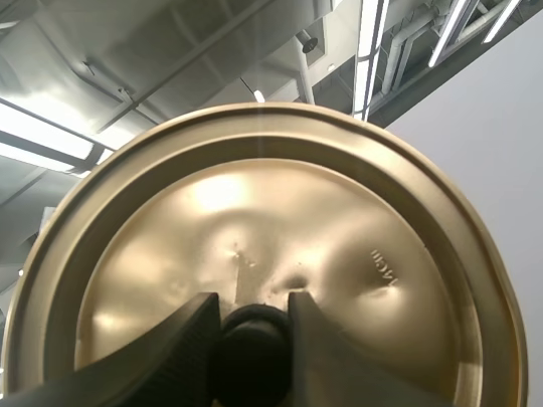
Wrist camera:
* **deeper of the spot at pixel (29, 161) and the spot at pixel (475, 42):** the spot at pixel (475, 42)
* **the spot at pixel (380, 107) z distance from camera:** 2.16 meters
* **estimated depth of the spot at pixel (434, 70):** 2.10 meters
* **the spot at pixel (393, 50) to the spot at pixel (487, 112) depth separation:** 1.46 meters
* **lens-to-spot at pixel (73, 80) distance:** 1.09 meters
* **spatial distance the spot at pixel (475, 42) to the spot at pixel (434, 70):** 0.25 meters
